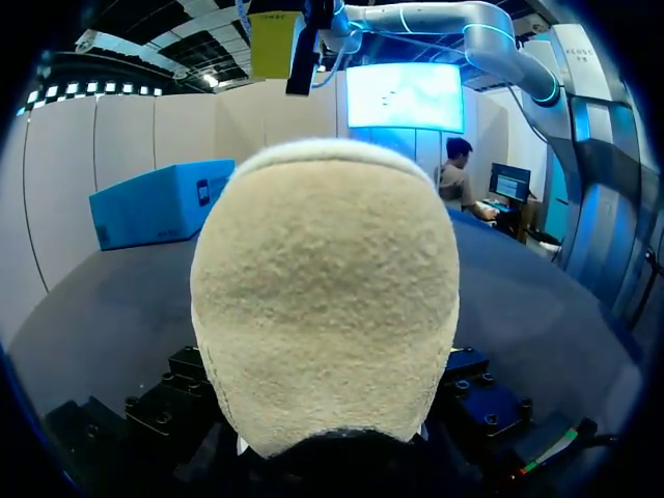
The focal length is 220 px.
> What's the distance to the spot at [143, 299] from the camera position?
7.0 inches.
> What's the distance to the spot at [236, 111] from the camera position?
79.7 inches.
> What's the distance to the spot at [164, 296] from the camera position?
7.5 inches.
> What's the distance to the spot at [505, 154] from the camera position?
73.2 inches.
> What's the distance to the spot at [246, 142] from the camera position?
85.5 inches.
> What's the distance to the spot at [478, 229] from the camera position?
15.2 inches.
